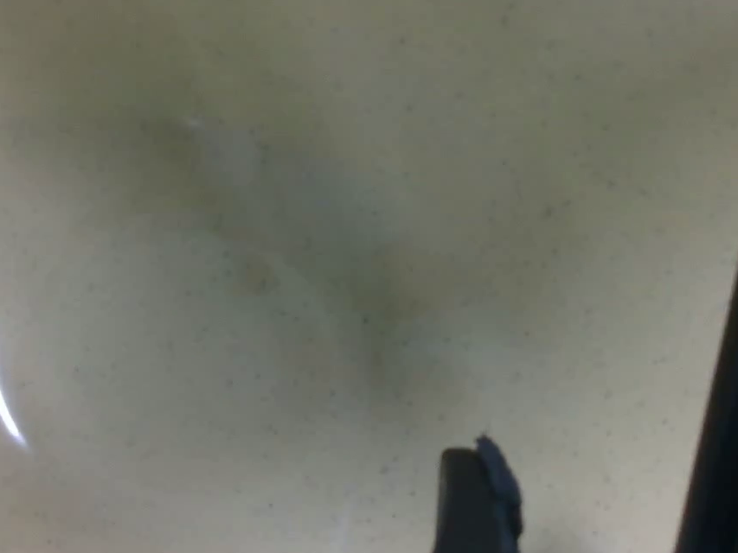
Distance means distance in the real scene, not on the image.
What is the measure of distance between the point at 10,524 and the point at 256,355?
0.246 ft

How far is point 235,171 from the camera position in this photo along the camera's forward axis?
0.18m

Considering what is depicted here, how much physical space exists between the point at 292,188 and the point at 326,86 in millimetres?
24

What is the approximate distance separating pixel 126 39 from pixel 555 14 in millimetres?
93

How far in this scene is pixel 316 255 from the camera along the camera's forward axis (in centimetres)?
18.4

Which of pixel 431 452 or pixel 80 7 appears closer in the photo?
pixel 80 7

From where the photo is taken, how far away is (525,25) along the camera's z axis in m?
0.18

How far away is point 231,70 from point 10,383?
9.0 centimetres

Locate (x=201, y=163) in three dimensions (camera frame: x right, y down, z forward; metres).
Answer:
(-0.038, -0.026, 0.178)

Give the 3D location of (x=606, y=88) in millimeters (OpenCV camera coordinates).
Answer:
(54, -42, 181)

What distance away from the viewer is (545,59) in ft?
0.59

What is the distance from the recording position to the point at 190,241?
181mm

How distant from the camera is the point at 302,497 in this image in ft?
0.64

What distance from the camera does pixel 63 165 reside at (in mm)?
174

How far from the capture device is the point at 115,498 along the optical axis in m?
0.19

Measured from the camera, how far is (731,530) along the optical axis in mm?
110

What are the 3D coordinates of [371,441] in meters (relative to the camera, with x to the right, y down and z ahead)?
(0.001, 0.041, 0.194)

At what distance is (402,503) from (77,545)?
8.3 cm

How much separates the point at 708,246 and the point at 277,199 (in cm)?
10.3
